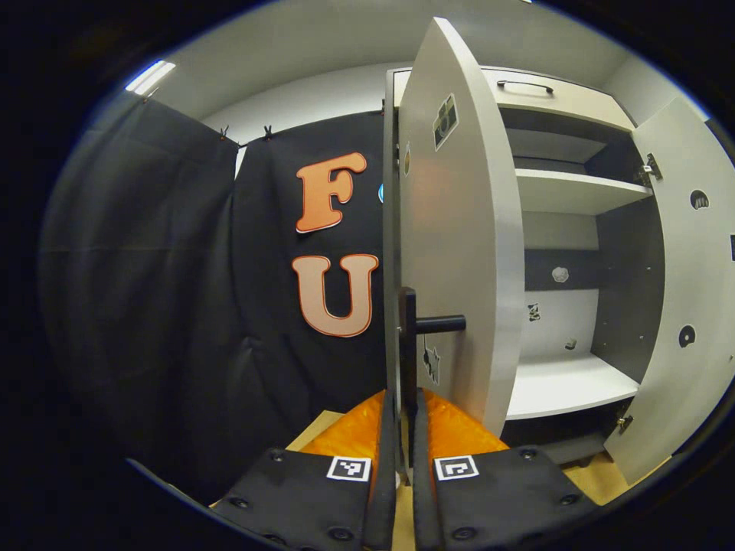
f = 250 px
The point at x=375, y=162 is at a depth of 69.2 centimeters.
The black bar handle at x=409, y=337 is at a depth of 10.6 centimeters.
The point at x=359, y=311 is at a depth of 72.4 centimeters.
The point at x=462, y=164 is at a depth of 11.0 centimeters.
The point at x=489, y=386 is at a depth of 8.8 centimeters.
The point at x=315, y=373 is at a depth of 80.7 centimeters.
